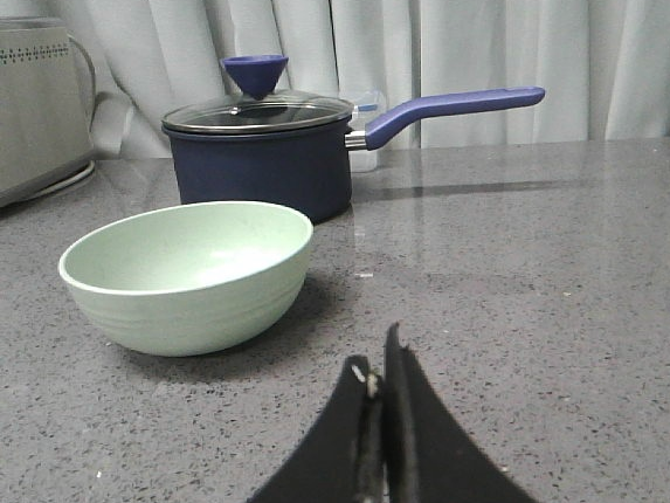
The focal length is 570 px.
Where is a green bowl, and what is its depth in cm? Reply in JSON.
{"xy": [154, 270], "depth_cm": 36.8}
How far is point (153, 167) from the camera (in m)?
0.768
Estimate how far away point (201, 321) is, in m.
0.269
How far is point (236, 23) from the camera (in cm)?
70.7
